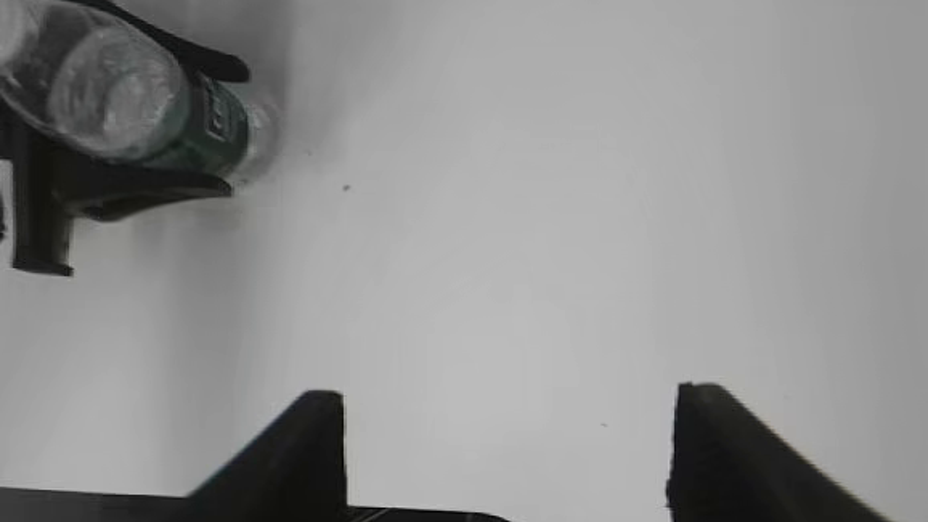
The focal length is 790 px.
Should the end effector go left or right so it's aligned with the white cap? left
What's the left-right and up-down distance between where the gripper is pointing and the bottle in centimetres? Leave out the unit. Count right and up as positive. -16.5, 1.6
Along the approach direction, how far is the bottle past the fingertips in centimetres? Leave out the unit. 22.6
